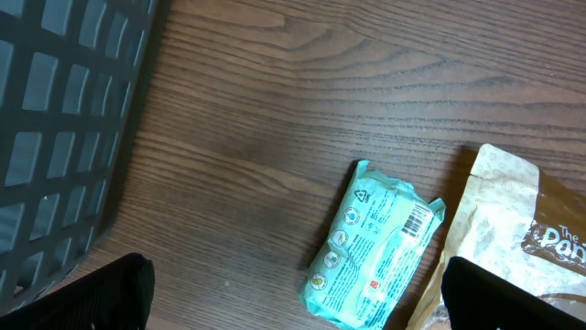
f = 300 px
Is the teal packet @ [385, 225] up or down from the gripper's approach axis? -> down
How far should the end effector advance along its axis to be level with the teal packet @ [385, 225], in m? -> 0.113
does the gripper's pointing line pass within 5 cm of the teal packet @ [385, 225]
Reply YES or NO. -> NO
